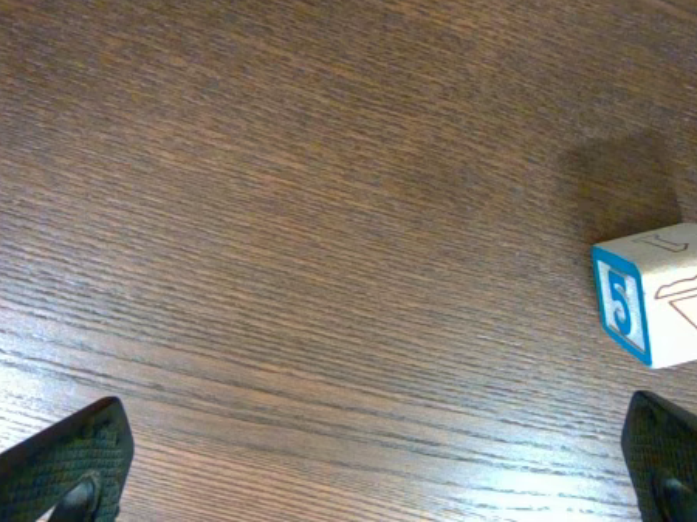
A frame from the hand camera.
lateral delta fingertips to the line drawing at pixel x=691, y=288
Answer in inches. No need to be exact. 3 in right
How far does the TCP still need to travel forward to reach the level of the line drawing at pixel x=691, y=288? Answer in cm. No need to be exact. around 4 cm
